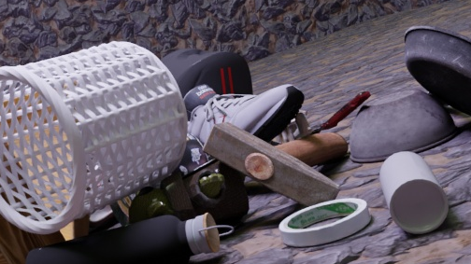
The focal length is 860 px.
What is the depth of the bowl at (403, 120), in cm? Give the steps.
Edges: (348, 143), (452, 118)
Physical span ≈ 14.3 cm
Span in pixels = √((452 − 348)² + (143 − 118)²) = 107 px
Distance = focal length × physical span / span in pixels = 860 × 14.3 / 107 = 114.9 cm
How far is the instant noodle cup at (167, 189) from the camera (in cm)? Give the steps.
Edges: (119, 223), (202, 141)
Physical span ≈ 16.0 cm
Span in pixels = √((202 − 119)² + (223 − 141)²) = 117 px
Distance = focal length × physical span / span in pixels = 860 × 16.0 / 117 = 117.6 cm
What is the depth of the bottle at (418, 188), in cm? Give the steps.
Edges: (388, 156), (434, 229)
Physical span ≈ 8.8 cm
Span in pixels = √((434 − 388)² + (229 − 156)²) = 86 px
Distance = focal length × physical span / span in pixels = 860 × 8.8 / 86 = 88.0 cm
